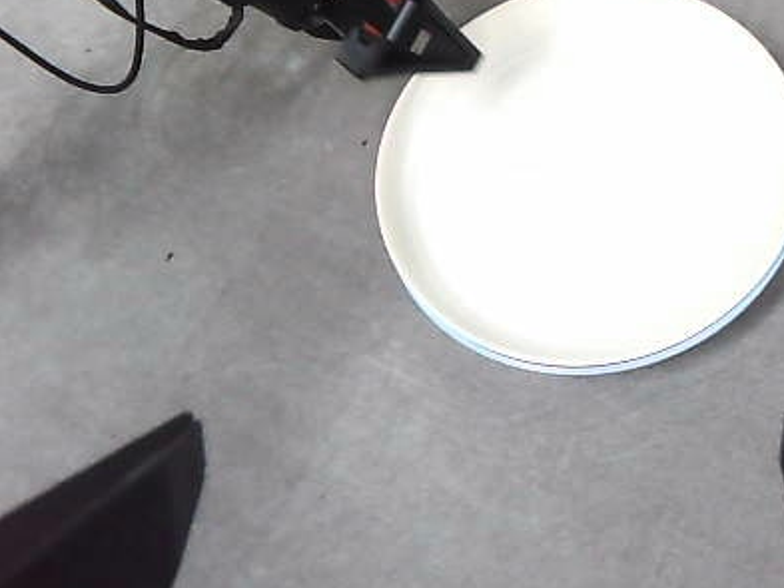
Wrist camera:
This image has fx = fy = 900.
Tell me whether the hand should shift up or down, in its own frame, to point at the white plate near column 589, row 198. You'd move down.
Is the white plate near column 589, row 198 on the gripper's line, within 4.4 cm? no
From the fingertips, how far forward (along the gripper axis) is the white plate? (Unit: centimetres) About 31.5 cm, forward only.
